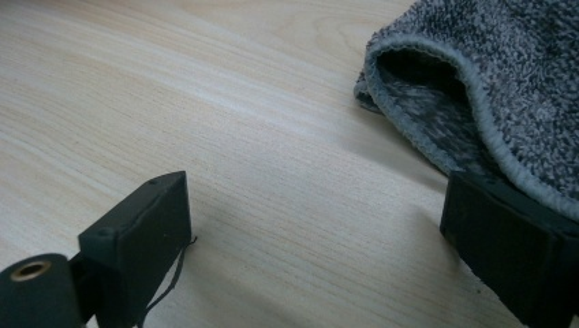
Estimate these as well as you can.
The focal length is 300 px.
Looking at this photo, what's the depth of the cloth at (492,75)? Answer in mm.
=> 96 mm
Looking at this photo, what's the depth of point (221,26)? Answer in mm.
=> 155 mm
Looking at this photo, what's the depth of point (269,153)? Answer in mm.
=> 117 mm
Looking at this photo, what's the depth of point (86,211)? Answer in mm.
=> 108 mm
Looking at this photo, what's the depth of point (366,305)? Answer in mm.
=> 91 mm
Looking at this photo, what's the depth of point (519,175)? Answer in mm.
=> 85 mm
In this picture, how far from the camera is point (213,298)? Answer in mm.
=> 93 mm
